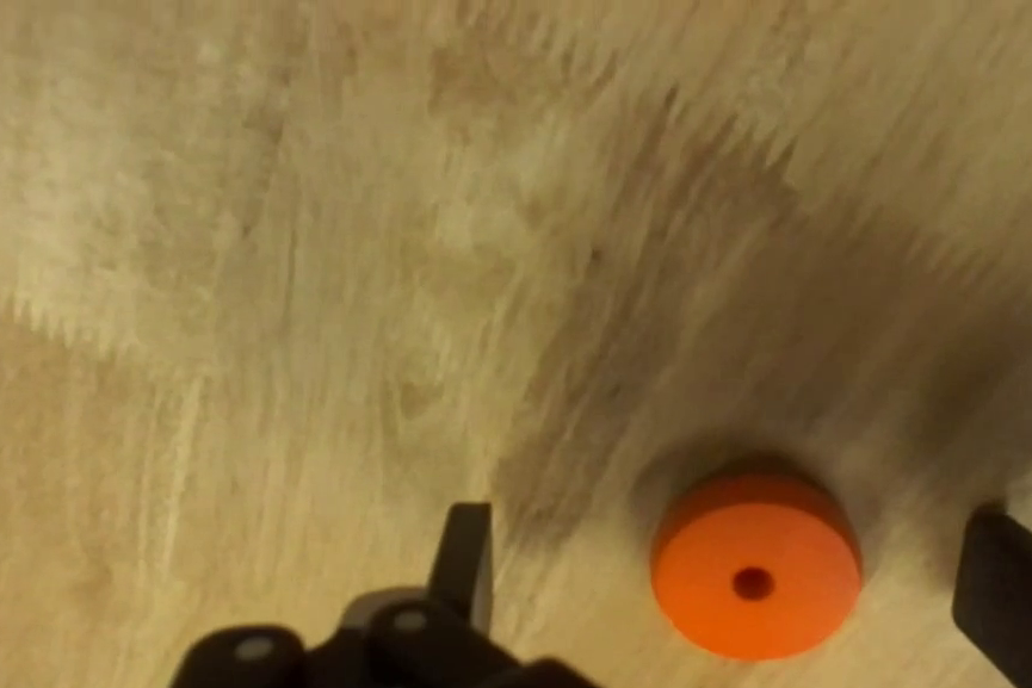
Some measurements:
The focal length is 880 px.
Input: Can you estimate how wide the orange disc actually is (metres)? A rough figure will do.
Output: Around 0.04 m.
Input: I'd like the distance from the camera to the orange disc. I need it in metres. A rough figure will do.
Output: Around 0.16 m.
